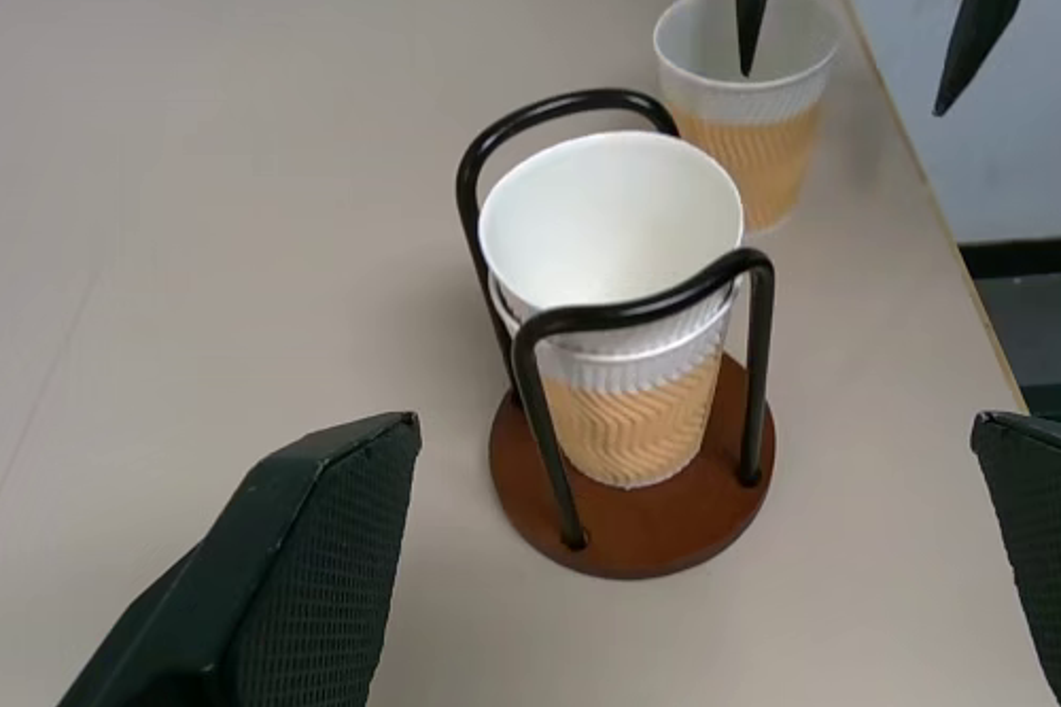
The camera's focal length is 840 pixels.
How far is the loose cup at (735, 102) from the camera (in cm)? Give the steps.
True size ≈ 6.4 cm
Edges: (661, 85), (818, 121)
Apparent size = sqrt((818 - 661)^2 + (121 - 85)^2) = 161 px
Distance = focal length * true size / apparent size = 840 * 6.4 / 161 = 33.4 cm
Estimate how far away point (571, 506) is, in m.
0.25
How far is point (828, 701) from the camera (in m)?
0.25
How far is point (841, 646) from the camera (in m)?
0.26
